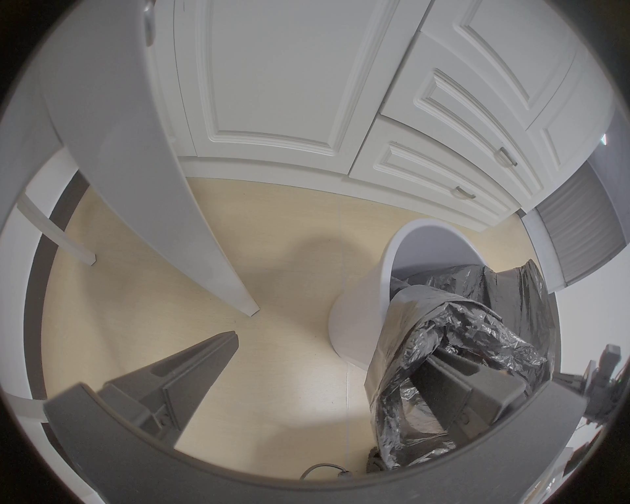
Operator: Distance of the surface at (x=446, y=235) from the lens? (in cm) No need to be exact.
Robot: That's 20 centimeters.
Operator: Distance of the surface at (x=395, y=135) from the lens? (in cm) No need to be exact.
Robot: That's 31 centimeters.
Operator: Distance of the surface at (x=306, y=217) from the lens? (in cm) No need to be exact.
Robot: That's 44 centimeters.
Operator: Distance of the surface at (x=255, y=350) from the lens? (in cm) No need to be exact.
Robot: That's 29 centimeters.
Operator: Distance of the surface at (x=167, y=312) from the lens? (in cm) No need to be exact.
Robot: That's 27 centimeters.
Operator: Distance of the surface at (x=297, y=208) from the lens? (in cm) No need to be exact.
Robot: That's 45 centimeters.
